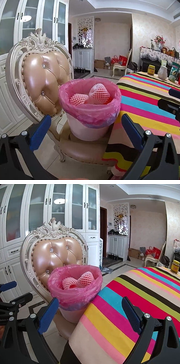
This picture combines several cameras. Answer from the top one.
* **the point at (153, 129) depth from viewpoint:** 0.194 metres
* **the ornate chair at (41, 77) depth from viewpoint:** 0.338 metres
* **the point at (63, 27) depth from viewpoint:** 1.422 metres
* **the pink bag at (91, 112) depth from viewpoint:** 0.234 metres
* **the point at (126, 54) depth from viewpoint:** 3.471 metres
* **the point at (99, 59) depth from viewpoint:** 4.207 metres
